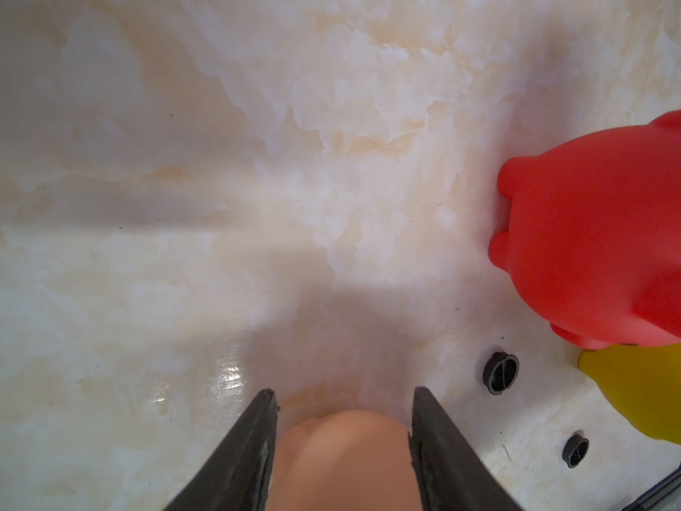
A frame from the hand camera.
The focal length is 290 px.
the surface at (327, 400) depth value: 19 centimeters
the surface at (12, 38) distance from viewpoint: 9 centimeters
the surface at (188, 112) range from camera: 12 centimeters
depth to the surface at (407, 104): 15 centimeters
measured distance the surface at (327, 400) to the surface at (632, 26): 34 centimeters
